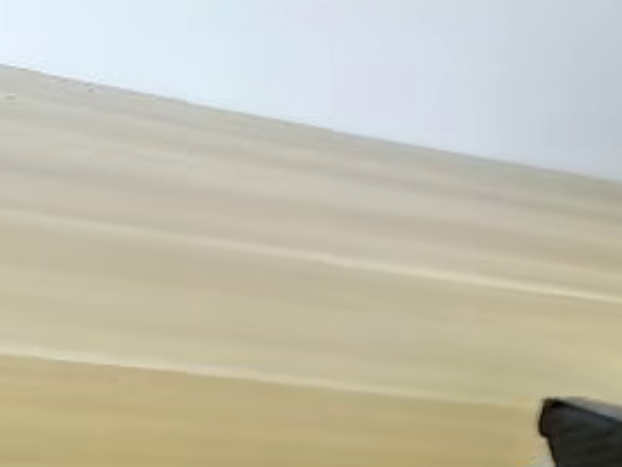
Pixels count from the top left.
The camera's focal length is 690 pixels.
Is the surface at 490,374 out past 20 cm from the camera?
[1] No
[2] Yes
[2]
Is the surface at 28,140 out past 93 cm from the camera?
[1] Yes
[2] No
[2]
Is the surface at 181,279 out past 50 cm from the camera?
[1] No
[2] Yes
[1]
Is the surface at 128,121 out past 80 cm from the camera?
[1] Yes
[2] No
[2]
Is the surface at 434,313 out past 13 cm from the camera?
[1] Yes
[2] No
[1]
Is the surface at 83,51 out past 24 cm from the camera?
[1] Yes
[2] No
[1]
